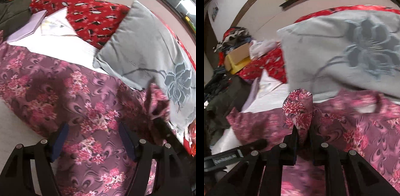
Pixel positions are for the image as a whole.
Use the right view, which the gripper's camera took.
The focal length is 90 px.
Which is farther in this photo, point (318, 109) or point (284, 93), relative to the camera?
point (284, 93)

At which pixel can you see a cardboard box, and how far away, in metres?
(238, 56), 0.608 metres

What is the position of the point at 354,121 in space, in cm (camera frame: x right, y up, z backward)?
(10.7, -4.7, -16.4)

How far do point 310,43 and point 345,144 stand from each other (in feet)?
0.80

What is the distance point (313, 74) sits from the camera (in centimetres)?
23.8

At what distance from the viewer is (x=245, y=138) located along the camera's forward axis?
250 mm

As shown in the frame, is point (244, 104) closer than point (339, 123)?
No

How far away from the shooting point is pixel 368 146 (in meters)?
0.12

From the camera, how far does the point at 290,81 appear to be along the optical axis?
0.31 metres

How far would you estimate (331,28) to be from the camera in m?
0.18

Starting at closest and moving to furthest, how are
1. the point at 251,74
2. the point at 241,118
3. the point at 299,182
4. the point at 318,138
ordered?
the point at 318,138, the point at 299,182, the point at 241,118, the point at 251,74

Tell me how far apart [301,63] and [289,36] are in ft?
0.33

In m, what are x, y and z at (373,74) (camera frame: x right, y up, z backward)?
(0.166, 0.057, -0.164)

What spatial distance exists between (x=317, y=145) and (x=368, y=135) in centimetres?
12.5

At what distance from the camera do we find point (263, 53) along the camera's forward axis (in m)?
0.49

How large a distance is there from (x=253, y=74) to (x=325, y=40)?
0.59 metres

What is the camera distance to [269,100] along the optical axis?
400mm

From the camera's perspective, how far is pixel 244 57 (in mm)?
646
